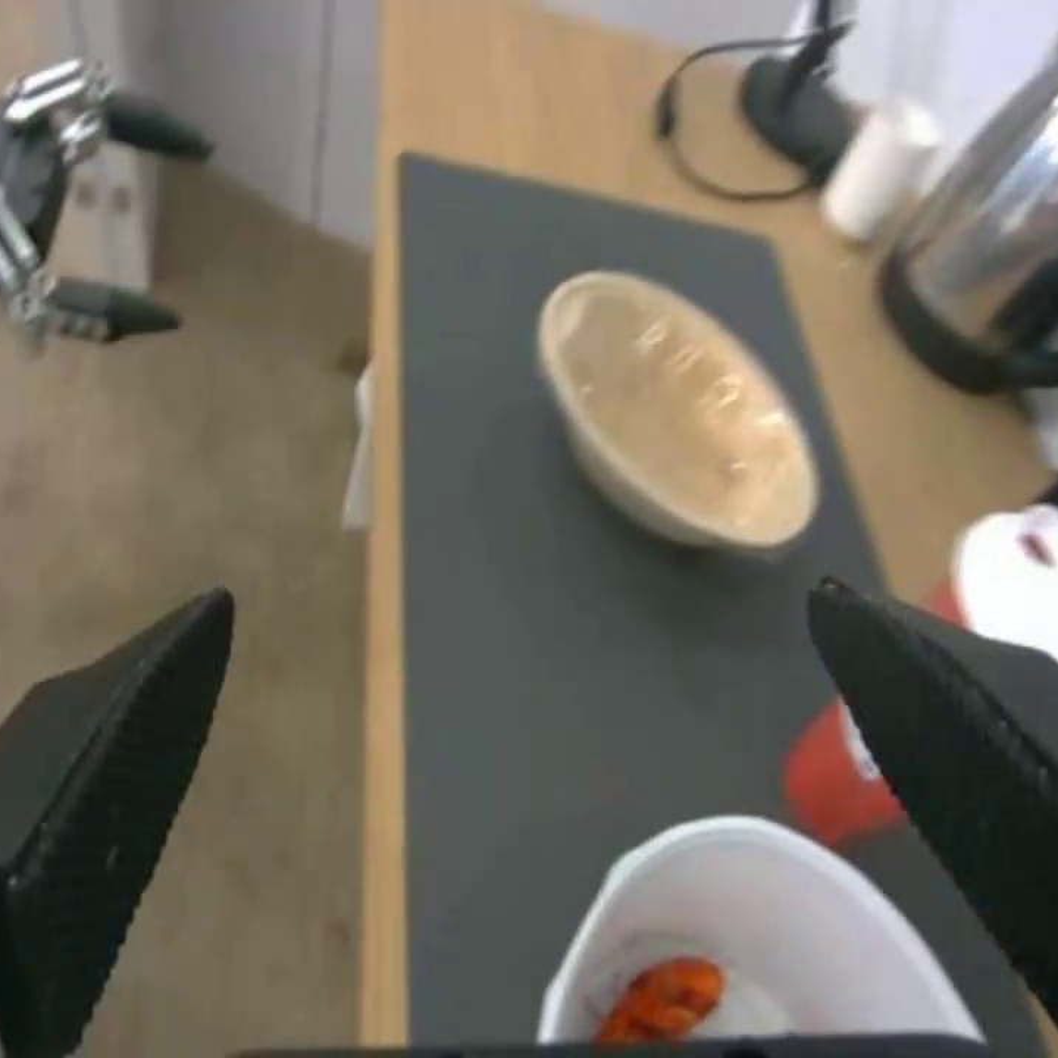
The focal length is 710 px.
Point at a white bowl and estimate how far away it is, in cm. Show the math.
Location: (682, 428)
Endpoints: (599, 489), (743, 346)
Size in the image = √((743 - 599)² + (489 - 346)²) = 203 px
True size ≈ 14.4 cm
Depth = focal length · true size / size in the image = 710 · 14.4 / 203 = 50.4 cm
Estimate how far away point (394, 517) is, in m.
0.484
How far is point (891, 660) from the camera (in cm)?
10.4
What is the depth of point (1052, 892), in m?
0.080
